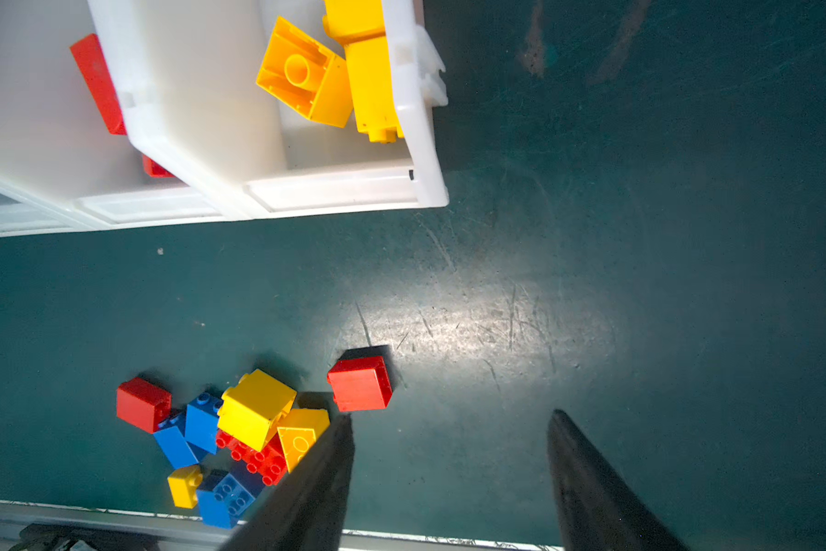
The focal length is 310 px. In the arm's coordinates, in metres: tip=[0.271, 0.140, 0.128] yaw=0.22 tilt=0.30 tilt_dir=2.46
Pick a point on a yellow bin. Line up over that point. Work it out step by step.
Yellow bin: pixel (419, 142)
Going straight down, the gripper lands at: (472, 294)
Gap right in the picture: about -0.018 m
Gap up in the picture: about 0.084 m
Picture right, in the arm's axes = (cos(yaw), sin(yaw)) = (cos(0.22), sin(0.22)) = (0.976, 0.218)
Picture up, in the arm's axes = (-sin(yaw), cos(yaw)) = (-0.218, 0.976)
Move = gap right * picture right + gap up * picture up = -0.018 * (0.976, 0.218) + 0.084 * (-0.218, 0.976) = (-0.036, 0.078) m
New position = tip + move = (0.271, 0.140) + (-0.036, 0.078) = (0.235, 0.218) m
Distance to move = sqrt((-0.036)^2 + 0.078^2) = 0.086 m
Already lined up (within 0.02 m)? 0.086 >= 0.02, so no
